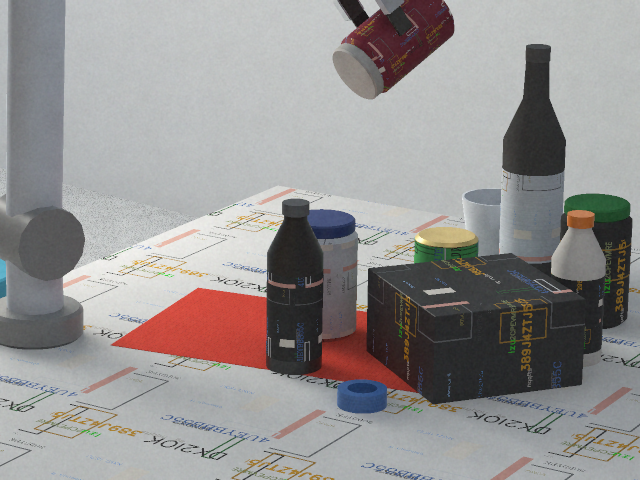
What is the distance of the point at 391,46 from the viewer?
2868 millimetres

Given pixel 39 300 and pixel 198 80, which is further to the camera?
pixel 198 80

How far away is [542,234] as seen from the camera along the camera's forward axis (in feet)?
9.487

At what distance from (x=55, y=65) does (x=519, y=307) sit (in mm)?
577

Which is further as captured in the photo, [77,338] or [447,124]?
[447,124]

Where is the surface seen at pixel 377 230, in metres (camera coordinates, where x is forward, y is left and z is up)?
(3.169, -0.076, 0.013)

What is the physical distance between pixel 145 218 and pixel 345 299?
340.2 centimetres

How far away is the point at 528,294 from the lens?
8.495 ft

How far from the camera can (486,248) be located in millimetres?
3005

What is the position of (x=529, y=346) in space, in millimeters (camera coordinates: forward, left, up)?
(2566, -225, -115)

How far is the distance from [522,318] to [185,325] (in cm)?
43.7

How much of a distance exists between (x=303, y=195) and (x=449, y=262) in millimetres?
659

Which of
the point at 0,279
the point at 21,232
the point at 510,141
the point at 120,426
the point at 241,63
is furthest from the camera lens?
the point at 241,63

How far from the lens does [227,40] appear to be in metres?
5.908

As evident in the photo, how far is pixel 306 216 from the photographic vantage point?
2.598 m

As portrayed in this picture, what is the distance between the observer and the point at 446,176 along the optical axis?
218.97 inches

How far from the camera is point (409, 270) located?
2666mm
